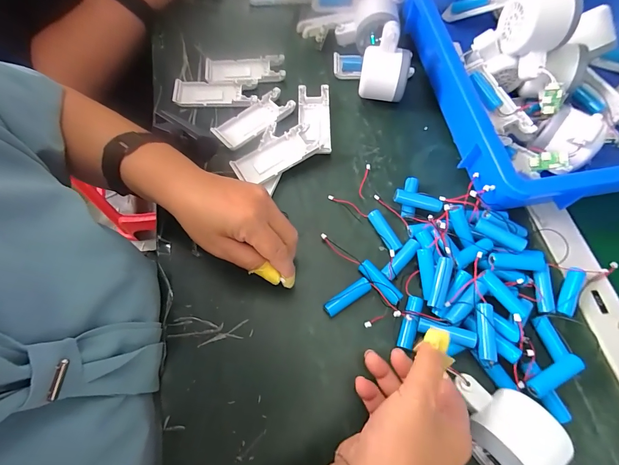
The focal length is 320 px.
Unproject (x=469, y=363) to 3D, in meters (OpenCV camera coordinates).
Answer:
(0.149, 0.122, 0.302)

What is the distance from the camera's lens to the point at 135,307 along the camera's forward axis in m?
0.268

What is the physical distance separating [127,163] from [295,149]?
0.561 feet

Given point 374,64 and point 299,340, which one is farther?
point 374,64

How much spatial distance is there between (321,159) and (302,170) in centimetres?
3.1

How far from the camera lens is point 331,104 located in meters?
0.419

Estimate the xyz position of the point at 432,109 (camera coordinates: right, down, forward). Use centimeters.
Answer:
(15.5, -15.5, 40.9)

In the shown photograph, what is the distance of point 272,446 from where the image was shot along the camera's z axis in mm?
274

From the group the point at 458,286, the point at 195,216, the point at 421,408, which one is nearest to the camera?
the point at 421,408

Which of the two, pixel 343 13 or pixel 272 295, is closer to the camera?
pixel 272 295

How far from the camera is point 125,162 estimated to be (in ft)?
0.958

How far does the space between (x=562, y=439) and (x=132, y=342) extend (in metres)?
0.327

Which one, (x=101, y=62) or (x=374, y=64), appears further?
(x=101, y=62)

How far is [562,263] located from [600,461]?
0.170m

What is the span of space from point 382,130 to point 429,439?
0.329 metres

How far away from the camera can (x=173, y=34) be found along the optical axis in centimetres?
46.6

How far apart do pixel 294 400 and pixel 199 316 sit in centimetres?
12.0

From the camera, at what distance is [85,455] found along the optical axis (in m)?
0.202

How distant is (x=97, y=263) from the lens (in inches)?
9.67

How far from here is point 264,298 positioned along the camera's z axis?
0.327 meters

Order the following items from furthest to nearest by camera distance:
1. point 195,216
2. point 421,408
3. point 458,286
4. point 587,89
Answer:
point 587,89
point 458,286
point 195,216
point 421,408

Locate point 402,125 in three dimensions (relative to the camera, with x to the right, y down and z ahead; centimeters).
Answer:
(11.7, -13.5, 40.8)

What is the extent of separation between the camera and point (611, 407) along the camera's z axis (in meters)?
0.288
